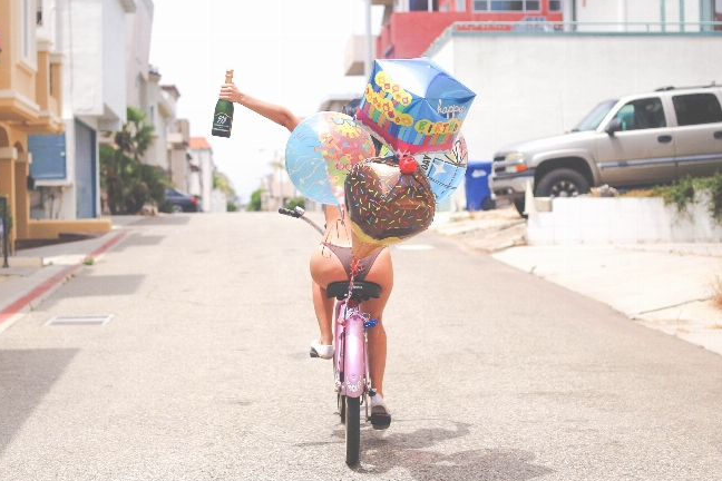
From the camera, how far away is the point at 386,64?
19.5 ft

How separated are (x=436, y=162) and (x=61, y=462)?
108 inches

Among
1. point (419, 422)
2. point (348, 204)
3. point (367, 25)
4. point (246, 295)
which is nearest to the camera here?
point (348, 204)

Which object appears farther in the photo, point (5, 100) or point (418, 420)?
point (5, 100)

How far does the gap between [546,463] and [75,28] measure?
30211 millimetres

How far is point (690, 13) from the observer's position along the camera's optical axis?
121 ft

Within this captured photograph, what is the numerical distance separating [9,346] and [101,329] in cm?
127

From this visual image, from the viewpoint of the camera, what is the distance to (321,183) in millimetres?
6025

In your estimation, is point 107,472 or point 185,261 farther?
point 185,261

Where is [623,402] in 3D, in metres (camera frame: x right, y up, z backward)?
(1.88, -1.17, -7.71)

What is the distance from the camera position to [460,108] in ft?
19.5

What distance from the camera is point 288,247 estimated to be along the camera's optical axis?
20.7 m

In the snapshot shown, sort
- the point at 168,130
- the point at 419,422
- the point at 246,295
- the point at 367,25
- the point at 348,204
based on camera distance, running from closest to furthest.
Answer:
the point at 348,204
the point at 419,422
the point at 246,295
the point at 367,25
the point at 168,130

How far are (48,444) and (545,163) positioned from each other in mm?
14696

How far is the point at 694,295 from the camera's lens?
43.0ft

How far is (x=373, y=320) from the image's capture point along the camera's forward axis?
6124 mm

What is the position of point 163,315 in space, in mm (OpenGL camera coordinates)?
(-2367, -900, -12598)

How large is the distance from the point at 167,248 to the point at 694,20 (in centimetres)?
2280

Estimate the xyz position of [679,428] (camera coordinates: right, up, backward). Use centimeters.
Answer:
(203, -120, -686)

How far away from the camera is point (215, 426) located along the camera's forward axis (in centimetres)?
693

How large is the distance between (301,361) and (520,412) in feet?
9.06

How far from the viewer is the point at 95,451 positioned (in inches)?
247

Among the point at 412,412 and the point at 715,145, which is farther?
the point at 715,145
